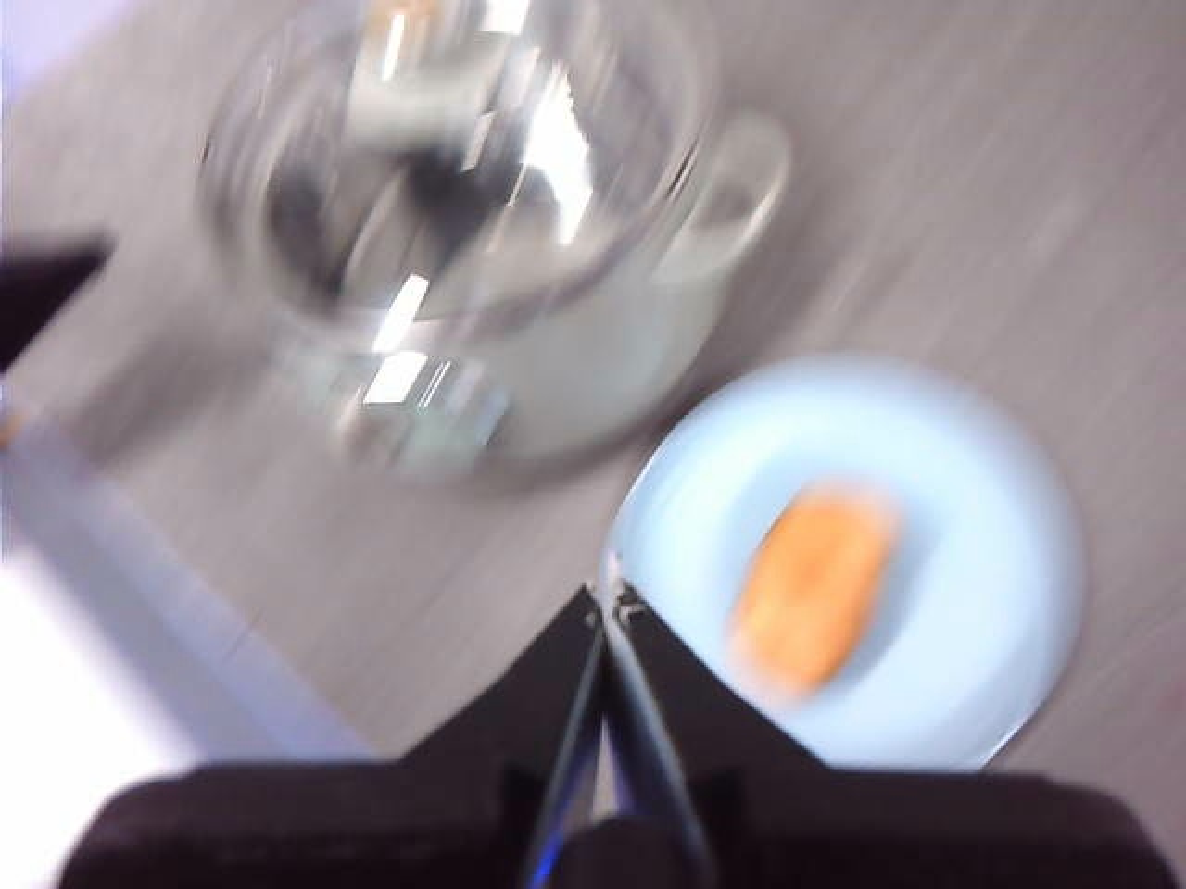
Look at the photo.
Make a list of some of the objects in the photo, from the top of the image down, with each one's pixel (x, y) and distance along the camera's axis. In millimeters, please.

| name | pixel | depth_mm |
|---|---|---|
| orange food piece | [808, 597] | 344 |
| light blue plate | [975, 626] | 375 |

